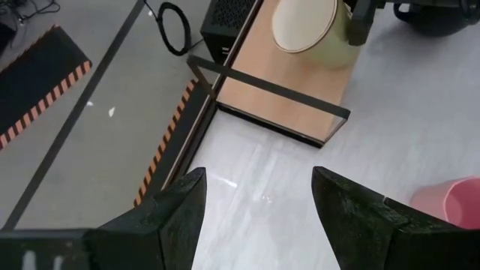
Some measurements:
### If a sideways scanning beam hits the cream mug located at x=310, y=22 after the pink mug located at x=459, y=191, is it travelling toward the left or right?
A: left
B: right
A: left

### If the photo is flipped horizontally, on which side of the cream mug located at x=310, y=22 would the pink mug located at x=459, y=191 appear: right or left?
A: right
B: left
B: left

